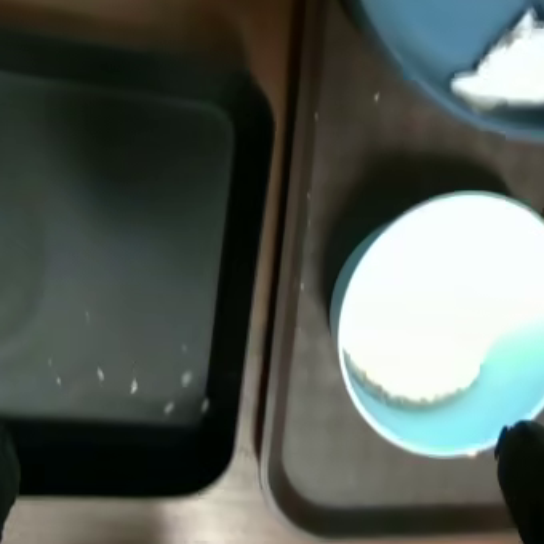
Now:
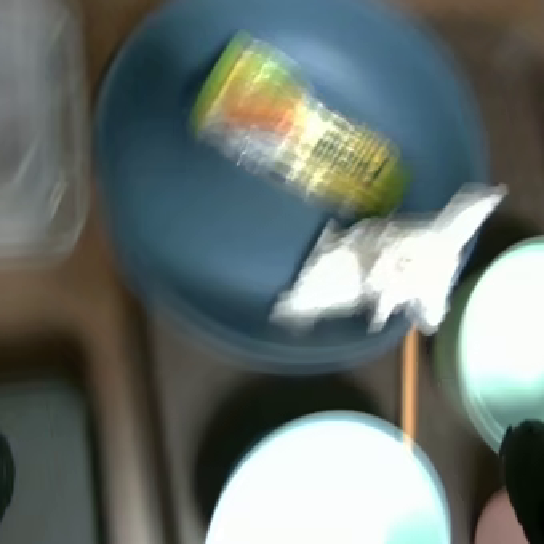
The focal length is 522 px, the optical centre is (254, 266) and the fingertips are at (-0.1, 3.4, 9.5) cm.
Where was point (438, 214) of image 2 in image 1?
out of view
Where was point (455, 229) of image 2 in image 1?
out of view
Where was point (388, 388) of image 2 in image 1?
[542, 190]
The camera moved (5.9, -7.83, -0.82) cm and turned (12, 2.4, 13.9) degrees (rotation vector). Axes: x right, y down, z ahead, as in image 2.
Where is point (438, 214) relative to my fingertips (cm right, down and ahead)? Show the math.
Same point in image 1: out of view, so can't triangulate
Depth by eye ≈ 23.9 cm
Right of the camera = (x − centre x) × depth / focal length = (438 − 254) × 23.9 / 522 = 8.4 cm
Down from the camera = (y − centre y) × depth / focal length = (214 − 266) × 23.9 / 522 = -2.4 cm
From the fingertips = (right, down, depth) − fingertips = (8.4, -2.4, 23.9) − (-0.1, 3.4, 9.5) = (8.5, -5.8, 14.4) cm
Between the fingers? no
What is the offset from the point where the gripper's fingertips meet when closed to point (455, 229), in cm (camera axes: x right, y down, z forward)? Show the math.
Same point in image 1: out of view, so can't triangulate
Depth by eye ≈ 23.6 cm
Right of the camera = (x − centre x) × depth / focal length = (455 − 254) × 23.6 / 522 = 9.1 cm
Down from the camera = (y − centre y) × depth / focal length = (229 − 266) × 23.6 / 522 = -1.7 cm
From the fingertips = (right, down, depth) − fingertips = (9.1, -1.7, 23.6) − (-0.1, 3.4, 9.5) = (9.2, -5.1, 14.1) cm
Between the fingers? no
